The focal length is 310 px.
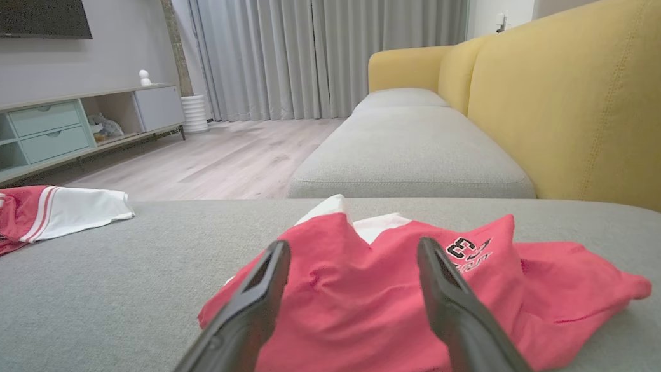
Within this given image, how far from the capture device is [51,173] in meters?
2.285

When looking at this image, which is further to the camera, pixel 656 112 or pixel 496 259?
pixel 656 112

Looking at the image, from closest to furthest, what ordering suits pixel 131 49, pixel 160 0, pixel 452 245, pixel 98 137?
pixel 452 245 → pixel 98 137 → pixel 131 49 → pixel 160 0

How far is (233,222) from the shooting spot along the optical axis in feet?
1.370

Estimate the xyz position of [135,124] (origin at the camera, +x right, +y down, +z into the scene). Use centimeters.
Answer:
(-154.3, -48.2, 262.6)

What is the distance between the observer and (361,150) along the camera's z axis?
2.692 ft

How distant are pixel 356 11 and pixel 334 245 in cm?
373.9

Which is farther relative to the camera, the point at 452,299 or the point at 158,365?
the point at 158,365

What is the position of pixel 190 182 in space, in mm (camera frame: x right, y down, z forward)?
(-814, -14, 1886)

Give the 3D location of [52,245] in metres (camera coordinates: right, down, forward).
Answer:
(-0.359, 0.076, 0.408)

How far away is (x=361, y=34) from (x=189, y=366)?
3.822 m

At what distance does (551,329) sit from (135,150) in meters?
3.184

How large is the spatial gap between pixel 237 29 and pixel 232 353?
13.750ft

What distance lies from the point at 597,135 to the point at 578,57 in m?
0.161

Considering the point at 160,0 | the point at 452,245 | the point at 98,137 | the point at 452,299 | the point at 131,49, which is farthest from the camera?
the point at 160,0

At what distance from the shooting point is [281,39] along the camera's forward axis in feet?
12.077

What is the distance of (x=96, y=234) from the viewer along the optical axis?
1.404 feet

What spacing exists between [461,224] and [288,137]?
2.679 meters

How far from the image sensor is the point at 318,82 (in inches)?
147.79

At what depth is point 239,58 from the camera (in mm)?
3840

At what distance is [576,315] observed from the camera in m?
0.195

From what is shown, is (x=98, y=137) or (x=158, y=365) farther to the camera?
(x=98, y=137)

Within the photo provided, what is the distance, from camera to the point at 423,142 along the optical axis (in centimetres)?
82.3
